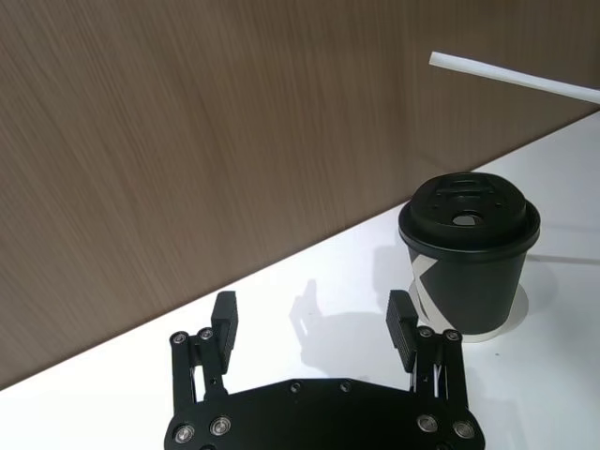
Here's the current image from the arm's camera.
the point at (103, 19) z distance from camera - 27.6 cm
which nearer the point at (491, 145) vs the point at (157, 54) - The point at (157, 54)
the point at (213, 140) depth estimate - 34.7 cm
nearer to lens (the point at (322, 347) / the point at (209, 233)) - The point at (322, 347)
